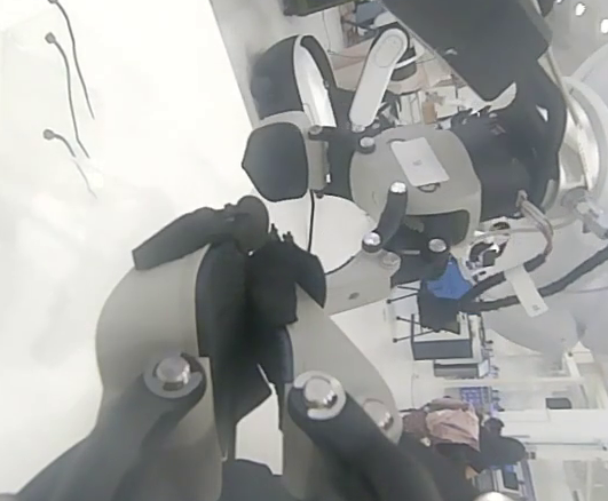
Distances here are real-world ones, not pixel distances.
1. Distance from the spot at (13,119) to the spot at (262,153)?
15.5 centimeters.
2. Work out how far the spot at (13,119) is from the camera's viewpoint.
29.9 centimeters.
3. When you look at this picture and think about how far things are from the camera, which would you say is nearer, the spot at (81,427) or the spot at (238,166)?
The spot at (81,427).
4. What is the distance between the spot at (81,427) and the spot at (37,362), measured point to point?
5.8 centimeters.
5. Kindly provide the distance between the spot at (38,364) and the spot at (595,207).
32.2 centimeters.
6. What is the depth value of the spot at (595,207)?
27.7 centimeters.
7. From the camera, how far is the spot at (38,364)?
29.2 centimeters.
